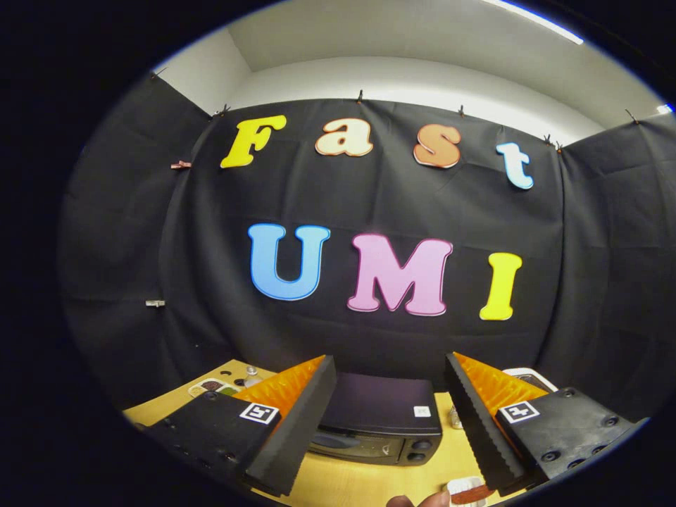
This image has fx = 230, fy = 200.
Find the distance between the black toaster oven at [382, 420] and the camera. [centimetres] 28.6 centimetres
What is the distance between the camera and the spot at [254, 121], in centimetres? 94.3 centimetres
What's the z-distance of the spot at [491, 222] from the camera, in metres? 0.717 metres
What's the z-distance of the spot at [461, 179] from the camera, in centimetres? 75.4 centimetres
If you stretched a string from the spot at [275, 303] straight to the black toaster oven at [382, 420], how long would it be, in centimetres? 64.1 centimetres
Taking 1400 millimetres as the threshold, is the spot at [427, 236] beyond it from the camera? no
